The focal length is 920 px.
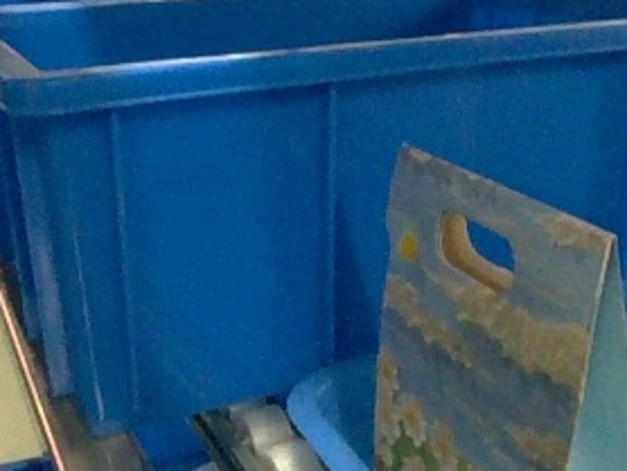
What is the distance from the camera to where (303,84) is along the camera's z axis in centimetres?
40.8

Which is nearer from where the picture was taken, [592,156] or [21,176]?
[21,176]

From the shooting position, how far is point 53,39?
0.688 m

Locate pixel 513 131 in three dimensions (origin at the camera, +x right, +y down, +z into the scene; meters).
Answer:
(0.103, -0.054, 0.478)

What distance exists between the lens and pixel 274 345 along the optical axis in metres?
0.452

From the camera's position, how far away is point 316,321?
1.504ft

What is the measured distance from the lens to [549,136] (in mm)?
491

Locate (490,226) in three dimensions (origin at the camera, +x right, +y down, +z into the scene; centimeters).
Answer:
(6.0, -0.3, 31.2)

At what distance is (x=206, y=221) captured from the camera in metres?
0.412

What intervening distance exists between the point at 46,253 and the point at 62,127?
0.065 m

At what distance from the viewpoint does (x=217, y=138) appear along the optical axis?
399 millimetres

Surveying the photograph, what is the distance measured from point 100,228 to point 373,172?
134mm

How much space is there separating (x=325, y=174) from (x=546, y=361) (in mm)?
168

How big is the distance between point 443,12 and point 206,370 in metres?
0.502

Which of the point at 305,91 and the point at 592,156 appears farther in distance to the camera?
the point at 592,156

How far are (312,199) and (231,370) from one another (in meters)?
0.093

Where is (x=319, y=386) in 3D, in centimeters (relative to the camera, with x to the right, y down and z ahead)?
(0.3, 7.4, 44.9)

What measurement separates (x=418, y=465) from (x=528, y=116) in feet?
0.665

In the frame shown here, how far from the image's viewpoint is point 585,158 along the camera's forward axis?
51.1 centimetres

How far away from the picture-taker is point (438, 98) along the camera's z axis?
1.465 feet

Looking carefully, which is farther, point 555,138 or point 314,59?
point 555,138
